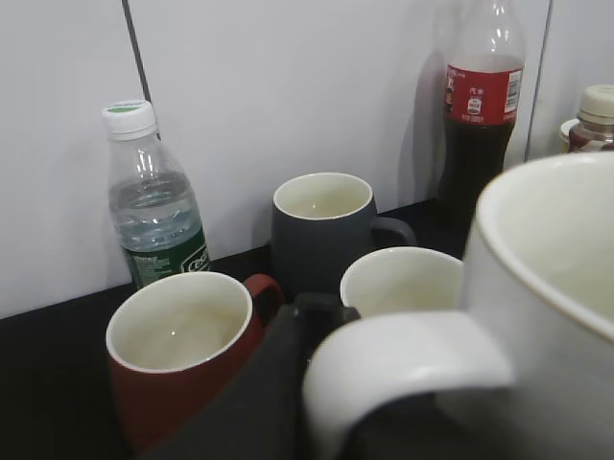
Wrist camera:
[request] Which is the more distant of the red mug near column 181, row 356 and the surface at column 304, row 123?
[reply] the surface at column 304, row 123
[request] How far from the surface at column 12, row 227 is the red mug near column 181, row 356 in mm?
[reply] about 187 mm
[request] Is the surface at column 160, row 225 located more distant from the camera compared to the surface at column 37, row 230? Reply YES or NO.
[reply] NO
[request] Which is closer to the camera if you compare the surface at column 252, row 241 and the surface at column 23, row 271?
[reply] the surface at column 23, row 271
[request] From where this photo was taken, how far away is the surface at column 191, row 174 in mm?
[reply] about 395 mm
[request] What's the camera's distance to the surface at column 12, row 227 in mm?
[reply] about 361 mm
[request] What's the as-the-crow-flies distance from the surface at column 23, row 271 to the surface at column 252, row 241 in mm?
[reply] about 187 mm
